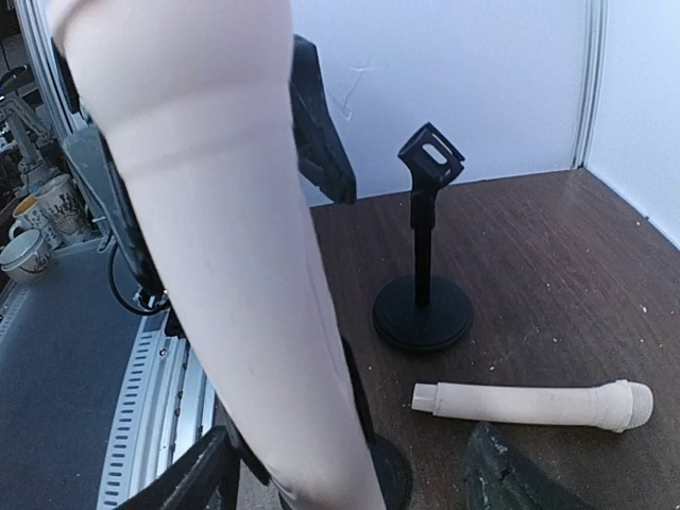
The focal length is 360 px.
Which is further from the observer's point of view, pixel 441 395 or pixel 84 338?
pixel 84 338

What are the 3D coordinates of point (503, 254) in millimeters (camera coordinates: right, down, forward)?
(217, 3, 465)

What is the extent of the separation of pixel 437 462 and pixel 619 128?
683mm

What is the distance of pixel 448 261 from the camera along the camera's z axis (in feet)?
1.53

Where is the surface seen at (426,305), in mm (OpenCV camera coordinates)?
(90, 58, 388)

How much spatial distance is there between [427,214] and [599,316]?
26.5 cm

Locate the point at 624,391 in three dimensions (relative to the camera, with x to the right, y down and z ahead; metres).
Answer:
(0.248, 0.123, 0.237)

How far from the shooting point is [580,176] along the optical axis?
610mm

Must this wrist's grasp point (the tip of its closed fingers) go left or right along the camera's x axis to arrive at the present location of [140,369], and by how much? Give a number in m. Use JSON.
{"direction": "left", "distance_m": 0.249}

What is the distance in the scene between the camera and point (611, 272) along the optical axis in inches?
15.97

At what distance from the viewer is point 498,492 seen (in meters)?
0.07

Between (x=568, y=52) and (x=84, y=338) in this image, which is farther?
(x=568, y=52)

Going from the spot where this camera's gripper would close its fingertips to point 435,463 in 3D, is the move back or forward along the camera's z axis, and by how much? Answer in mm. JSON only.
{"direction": "forward", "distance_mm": 176}

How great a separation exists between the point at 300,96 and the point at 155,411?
358 millimetres

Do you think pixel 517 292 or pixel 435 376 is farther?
pixel 517 292

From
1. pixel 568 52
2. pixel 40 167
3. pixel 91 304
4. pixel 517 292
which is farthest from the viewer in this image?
pixel 40 167

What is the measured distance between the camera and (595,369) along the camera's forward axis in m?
0.31

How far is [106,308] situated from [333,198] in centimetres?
49.1

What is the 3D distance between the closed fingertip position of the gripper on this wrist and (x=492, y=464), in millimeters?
40

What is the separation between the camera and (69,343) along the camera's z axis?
0.41m

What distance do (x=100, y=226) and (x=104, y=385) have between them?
385 mm

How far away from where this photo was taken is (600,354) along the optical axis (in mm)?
317

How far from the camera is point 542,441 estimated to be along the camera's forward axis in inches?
10.35

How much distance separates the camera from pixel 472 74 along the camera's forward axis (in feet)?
1.84

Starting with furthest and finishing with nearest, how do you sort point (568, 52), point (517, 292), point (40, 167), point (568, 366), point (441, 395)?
1. point (40, 167)
2. point (568, 52)
3. point (517, 292)
4. point (568, 366)
5. point (441, 395)

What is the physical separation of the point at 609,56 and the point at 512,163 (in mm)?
317

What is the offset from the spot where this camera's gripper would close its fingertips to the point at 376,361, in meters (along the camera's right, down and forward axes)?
(0.031, 0.059, 0.270)
